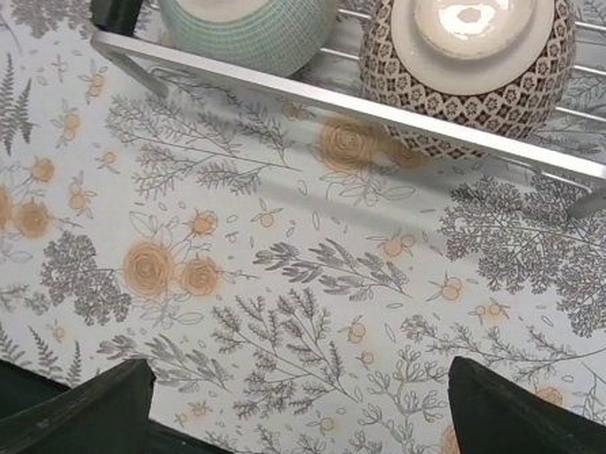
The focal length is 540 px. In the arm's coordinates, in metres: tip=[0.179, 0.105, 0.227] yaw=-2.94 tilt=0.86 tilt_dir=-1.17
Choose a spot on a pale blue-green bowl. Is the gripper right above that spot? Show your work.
Pale blue-green bowl: pixel (273, 40)
Where the gripper would land: (373, 319)
Gap right in the picture ≈ -0.049 m
Gap up in the picture ≈ 0.156 m
Picture right, in the arm's axes = (cos(yaw), sin(yaw)) = (cos(-2.94), sin(-2.94)) = (-0.980, -0.200)
Picture up, in the arm's axes = (-sin(yaw), cos(yaw)) = (0.200, -0.980)
Move = gap right × picture right + gap up × picture up = -0.049 × (-0.980, -0.200) + 0.156 × (0.200, -0.980) = (0.079, -0.143) m
Goal = tip + move = (0.179, 0.105) + (0.079, -0.143) = (0.258, -0.038) m
Distance to move = √(0.079² + (-0.143)²) = 0.163 m
Lined up (within 0.02 m)? 0.163 ≥ 0.02, so no
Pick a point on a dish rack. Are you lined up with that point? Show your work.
Dish rack: pixel (117, 2)
Where the gripper would land: (373, 319)
Gap right in the picture ≈ -0.137 m
Gap up in the picture ≈ 0.182 m
Picture right, in the arm's axes = (cos(yaw), sin(yaw)) = (cos(-2.94), sin(-2.94)) = (-0.980, -0.200)
Picture up, in the arm's axes = (-sin(yaw), cos(yaw)) = (0.200, -0.980)
Move = gap right × picture right + gap up × picture up = -0.137 × (-0.980, -0.200) + 0.182 × (0.200, -0.980) = (0.171, -0.151) m
Goal = tip + move = (0.179, 0.105) + (0.171, -0.151) = (0.350, -0.046) m
Distance to move = √(0.171² + (-0.151)²) = 0.228 m
Lined up (within 0.02 m)? 0.228 ≥ 0.02, so no
